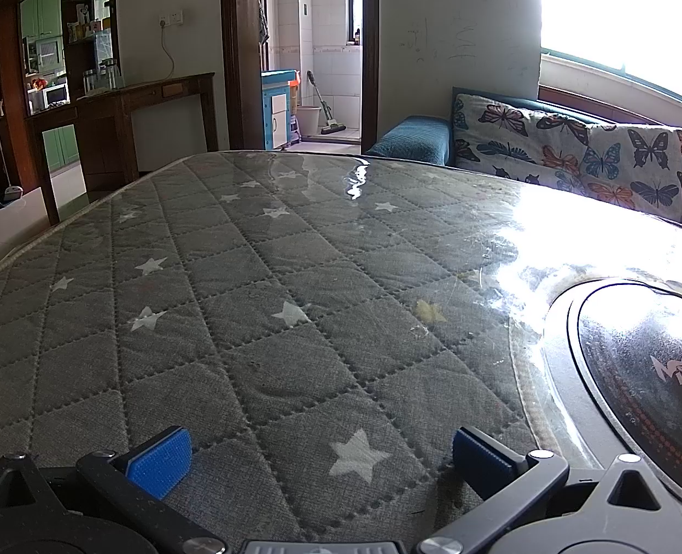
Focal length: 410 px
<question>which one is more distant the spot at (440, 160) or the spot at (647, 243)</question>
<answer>Probably the spot at (440, 160).</answer>
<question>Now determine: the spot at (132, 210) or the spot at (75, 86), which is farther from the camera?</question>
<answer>The spot at (75, 86) is farther.</answer>
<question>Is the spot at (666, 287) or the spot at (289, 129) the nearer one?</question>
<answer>Closer: the spot at (666, 287)</answer>
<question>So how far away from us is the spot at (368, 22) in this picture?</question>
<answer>The spot at (368, 22) sits about 1.71 meters away.</answer>
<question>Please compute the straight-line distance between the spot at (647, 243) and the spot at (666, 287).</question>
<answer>0.10 meters or so.</answer>
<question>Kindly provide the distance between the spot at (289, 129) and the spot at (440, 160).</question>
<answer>~2.44 meters</answer>
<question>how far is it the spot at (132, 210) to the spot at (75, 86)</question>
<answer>Close to 2.88 meters.</answer>
